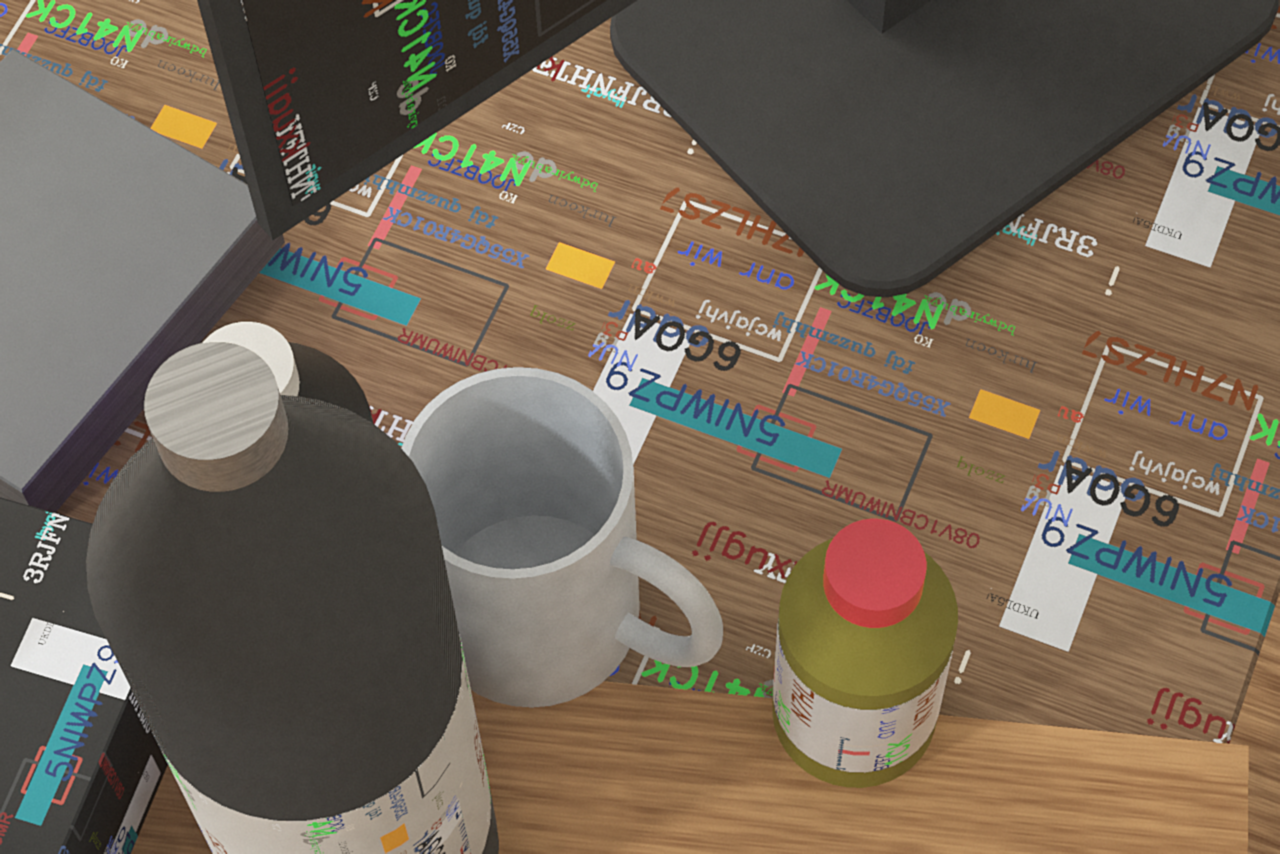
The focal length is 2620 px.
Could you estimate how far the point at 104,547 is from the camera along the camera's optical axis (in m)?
0.64

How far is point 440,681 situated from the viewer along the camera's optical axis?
27.16 inches

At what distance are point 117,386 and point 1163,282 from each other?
37.7cm

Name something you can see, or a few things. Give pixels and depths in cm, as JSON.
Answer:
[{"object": "mug", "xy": [535, 505], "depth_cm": 90.5}, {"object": "box", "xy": [100, 272], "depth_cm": 93.1}]

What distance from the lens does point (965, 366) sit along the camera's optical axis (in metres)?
0.94

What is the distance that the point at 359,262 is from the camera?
967mm

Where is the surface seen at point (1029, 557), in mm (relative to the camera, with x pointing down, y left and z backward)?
(45, -135, -906)

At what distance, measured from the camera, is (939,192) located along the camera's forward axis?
0.96 metres

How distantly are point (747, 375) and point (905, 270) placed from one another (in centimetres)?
6.9

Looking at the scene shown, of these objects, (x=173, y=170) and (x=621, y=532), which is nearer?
(x=621, y=532)

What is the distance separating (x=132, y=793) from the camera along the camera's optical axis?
2.774 feet

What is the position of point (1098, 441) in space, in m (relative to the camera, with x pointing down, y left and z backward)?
(0.005, -0.162, -0.927)

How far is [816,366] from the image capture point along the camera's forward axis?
0.94m

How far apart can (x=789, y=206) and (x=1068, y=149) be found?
0.350 ft

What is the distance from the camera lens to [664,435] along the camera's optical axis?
93.1 cm

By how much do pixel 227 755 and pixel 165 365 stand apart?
4.78 inches

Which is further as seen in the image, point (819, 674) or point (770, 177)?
point (770, 177)

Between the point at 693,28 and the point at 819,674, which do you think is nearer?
the point at 819,674
